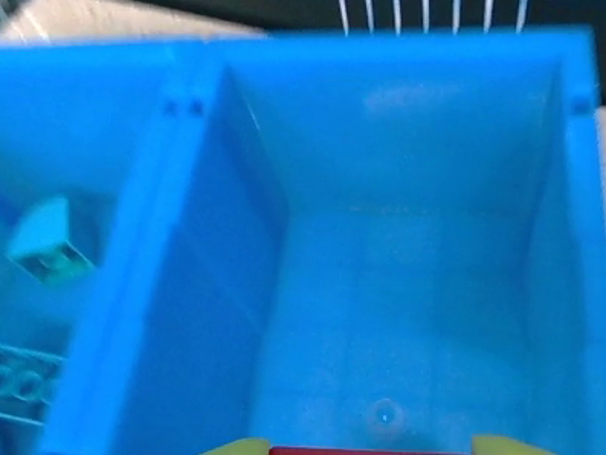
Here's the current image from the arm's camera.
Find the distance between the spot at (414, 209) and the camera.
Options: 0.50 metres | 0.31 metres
0.31 metres
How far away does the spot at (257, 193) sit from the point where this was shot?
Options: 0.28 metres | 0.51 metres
0.28 metres
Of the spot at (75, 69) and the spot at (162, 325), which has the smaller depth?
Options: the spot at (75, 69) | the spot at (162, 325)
the spot at (162, 325)
